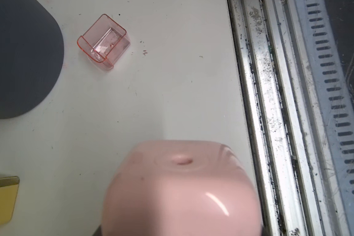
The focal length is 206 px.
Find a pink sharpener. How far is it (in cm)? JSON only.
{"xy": [181, 218], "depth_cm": 6.1}
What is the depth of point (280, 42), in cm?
29.5
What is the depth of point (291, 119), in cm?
27.4
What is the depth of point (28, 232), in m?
0.291
